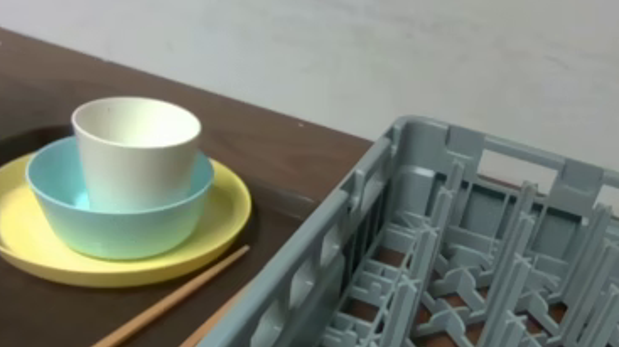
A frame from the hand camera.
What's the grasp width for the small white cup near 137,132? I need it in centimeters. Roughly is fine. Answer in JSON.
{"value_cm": 7}
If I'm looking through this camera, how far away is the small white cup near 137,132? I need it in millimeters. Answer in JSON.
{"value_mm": 369}
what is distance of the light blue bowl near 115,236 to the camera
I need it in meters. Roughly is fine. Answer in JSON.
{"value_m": 0.34}
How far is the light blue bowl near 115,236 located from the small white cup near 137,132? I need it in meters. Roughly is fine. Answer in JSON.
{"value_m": 0.07}
